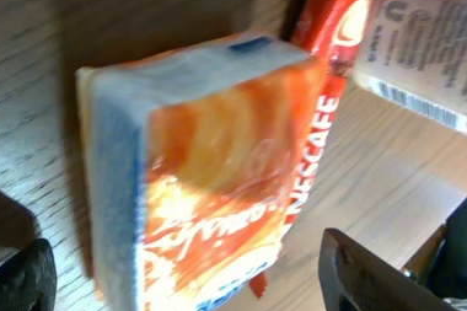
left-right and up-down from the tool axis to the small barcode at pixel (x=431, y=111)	right: 7.7 centimetres, up: 2.4 centimetres
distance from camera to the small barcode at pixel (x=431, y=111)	12.1 centimetres
